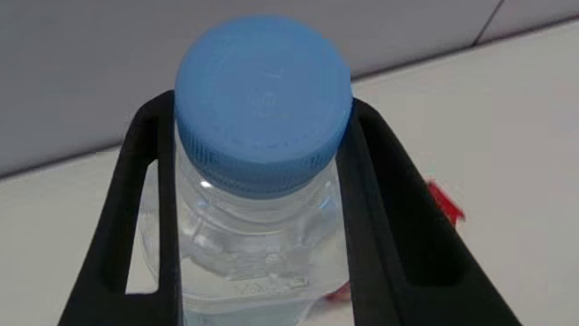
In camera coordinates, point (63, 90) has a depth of 0.306 m.
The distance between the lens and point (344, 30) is 0.363 m.
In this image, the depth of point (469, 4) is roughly 0.393 m.
